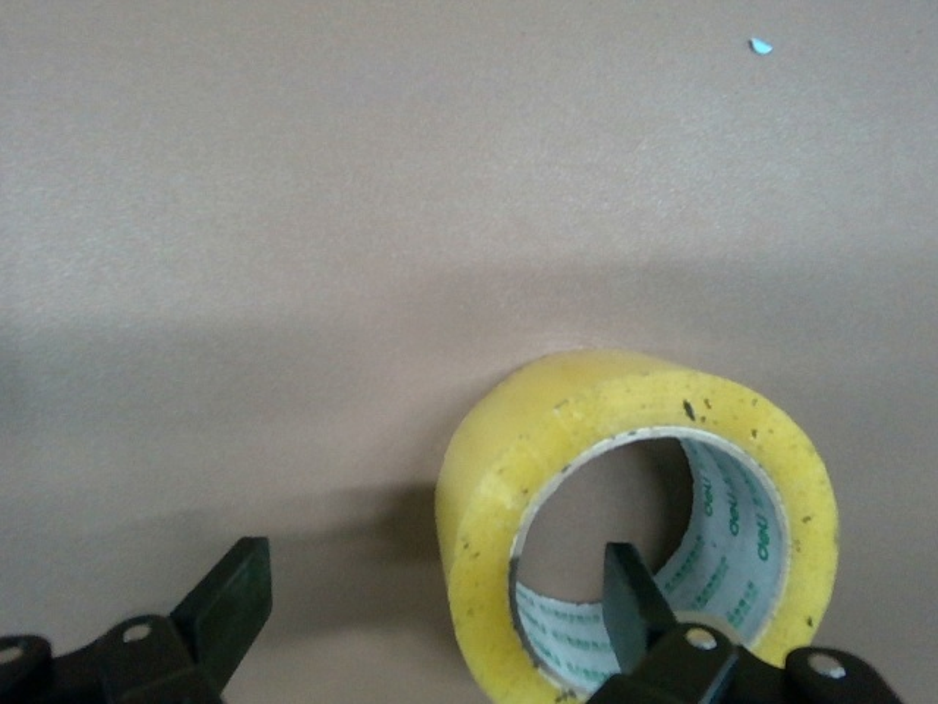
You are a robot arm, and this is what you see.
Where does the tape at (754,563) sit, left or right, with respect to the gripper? Right for the tape at (754,563).
